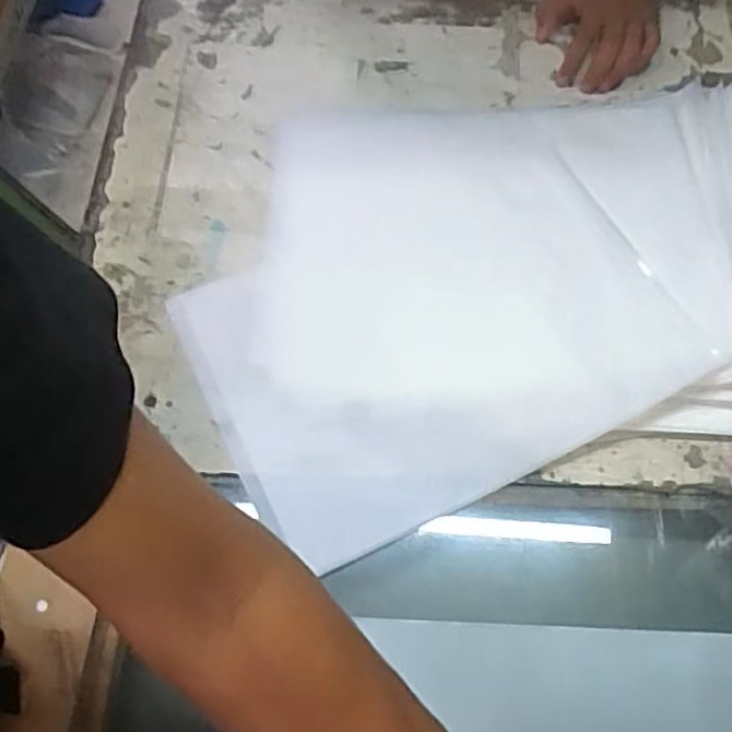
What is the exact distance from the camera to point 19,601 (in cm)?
52.3

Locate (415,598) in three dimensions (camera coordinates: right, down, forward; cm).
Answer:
(3.5, 16.3, 50.7)

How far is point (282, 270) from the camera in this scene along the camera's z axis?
0.655m

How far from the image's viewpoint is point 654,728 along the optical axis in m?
0.458

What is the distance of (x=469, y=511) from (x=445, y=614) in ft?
0.260

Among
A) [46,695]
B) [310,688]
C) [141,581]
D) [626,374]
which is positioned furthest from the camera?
[626,374]

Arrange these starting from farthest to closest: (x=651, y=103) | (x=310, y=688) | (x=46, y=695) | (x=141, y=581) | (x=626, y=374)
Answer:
(x=651, y=103), (x=626, y=374), (x=46, y=695), (x=310, y=688), (x=141, y=581)

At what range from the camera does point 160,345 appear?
628 mm

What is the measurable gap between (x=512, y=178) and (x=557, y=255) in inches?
3.35

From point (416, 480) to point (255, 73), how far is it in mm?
446

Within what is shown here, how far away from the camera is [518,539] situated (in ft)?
1.727

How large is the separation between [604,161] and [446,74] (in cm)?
18.7

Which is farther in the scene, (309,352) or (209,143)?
(209,143)

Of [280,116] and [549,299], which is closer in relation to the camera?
[549,299]

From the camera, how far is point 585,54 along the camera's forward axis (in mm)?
726

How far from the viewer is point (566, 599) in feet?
1.642

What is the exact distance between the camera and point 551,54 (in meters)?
0.767

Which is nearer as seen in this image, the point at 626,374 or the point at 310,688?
the point at 310,688

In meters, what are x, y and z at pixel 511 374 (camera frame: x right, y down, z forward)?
(0.115, 0.007, 0.580)

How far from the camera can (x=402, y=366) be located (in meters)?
0.596

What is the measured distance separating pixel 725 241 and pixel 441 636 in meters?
0.378

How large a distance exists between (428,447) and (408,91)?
37.0 centimetres

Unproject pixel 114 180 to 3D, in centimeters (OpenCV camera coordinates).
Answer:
(-22.2, -16.2, 70.7)
